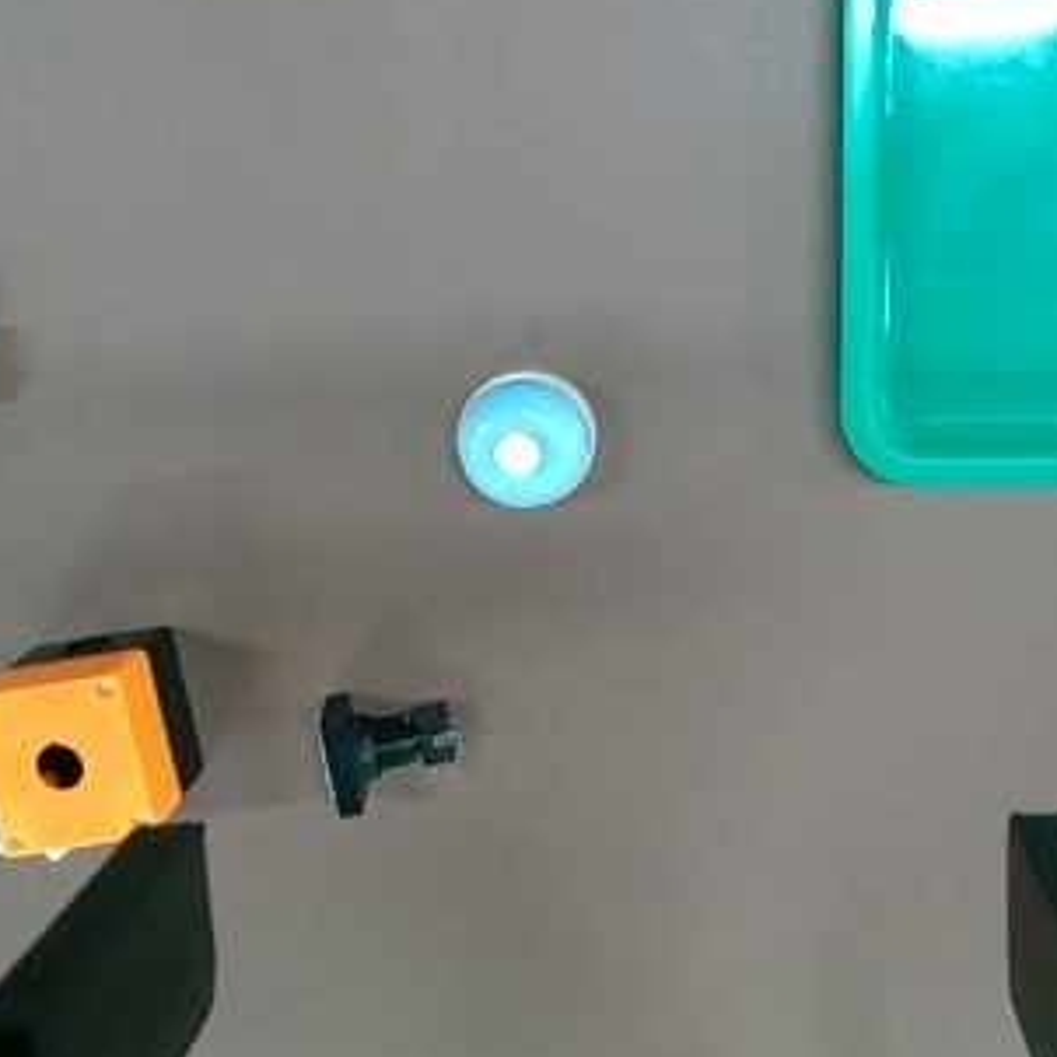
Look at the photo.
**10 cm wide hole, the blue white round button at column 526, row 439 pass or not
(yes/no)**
yes

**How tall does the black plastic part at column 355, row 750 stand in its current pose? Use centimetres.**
3.3 cm

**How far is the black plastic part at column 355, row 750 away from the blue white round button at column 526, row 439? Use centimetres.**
17.7 cm

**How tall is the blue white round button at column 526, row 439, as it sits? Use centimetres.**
4.0 cm

